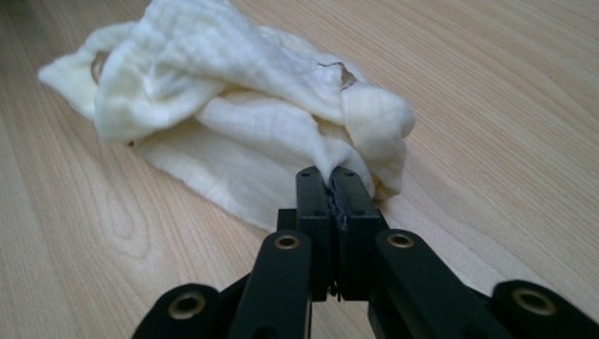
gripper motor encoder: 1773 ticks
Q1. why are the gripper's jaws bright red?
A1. they aren't red, the gripper's jaws are black.

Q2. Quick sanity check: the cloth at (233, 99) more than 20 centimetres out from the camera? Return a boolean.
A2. False

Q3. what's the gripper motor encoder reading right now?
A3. 1773 ticks

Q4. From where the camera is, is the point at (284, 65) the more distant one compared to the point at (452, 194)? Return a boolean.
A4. False

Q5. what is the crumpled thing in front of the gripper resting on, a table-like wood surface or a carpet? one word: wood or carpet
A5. wood

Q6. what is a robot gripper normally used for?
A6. it's normally used for grabbing and holding things.

